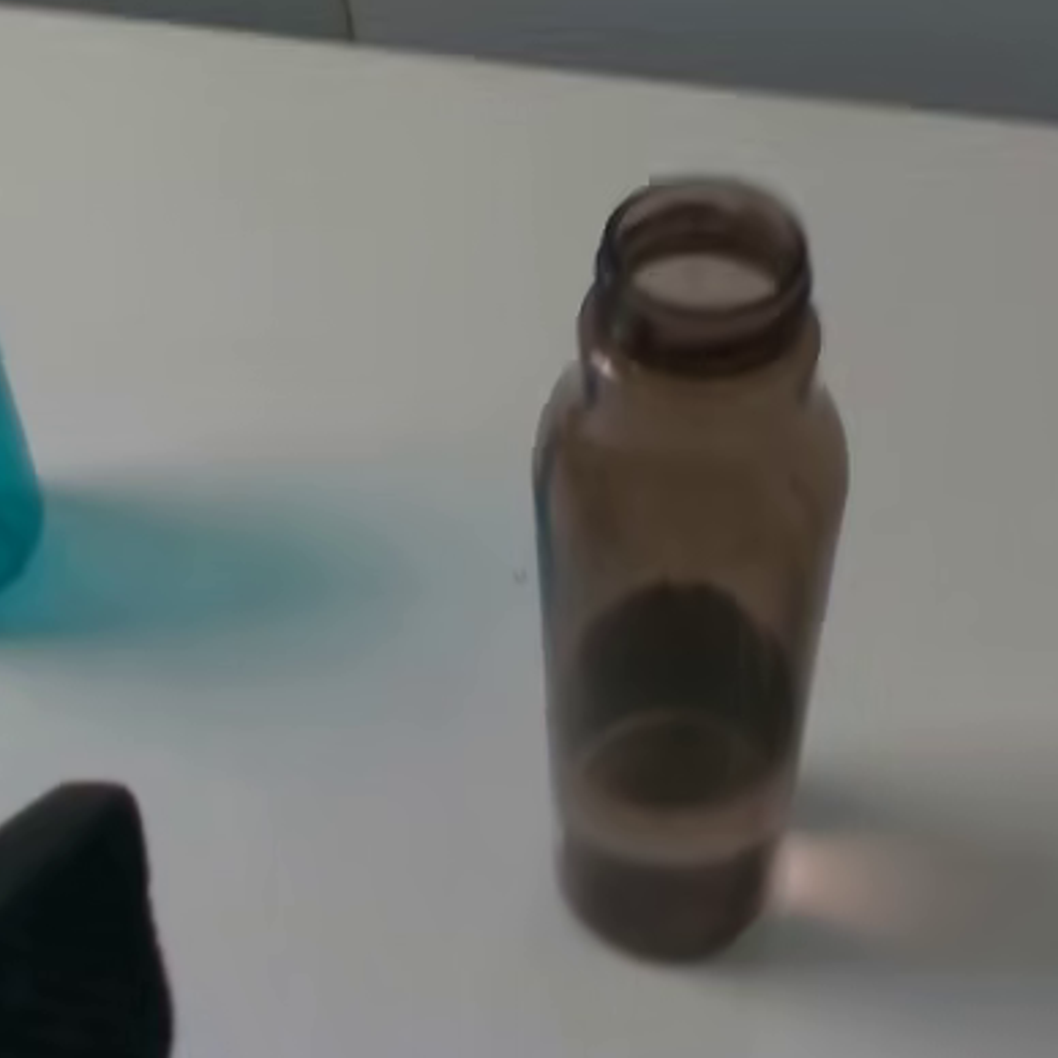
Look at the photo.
Tell me if the bottle is wider than 30 mm. Write 1 for yes and 0 for no.
=> 1
